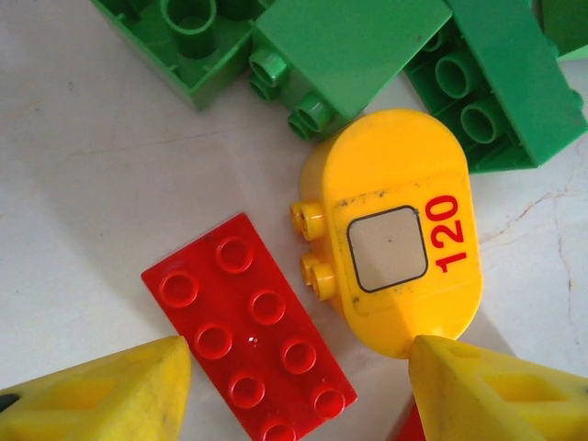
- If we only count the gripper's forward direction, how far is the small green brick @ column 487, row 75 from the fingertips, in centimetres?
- roughly 3.0 centimetres
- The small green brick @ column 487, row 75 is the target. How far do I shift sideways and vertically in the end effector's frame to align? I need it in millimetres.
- right 48 millimetres, then up 65 millimetres
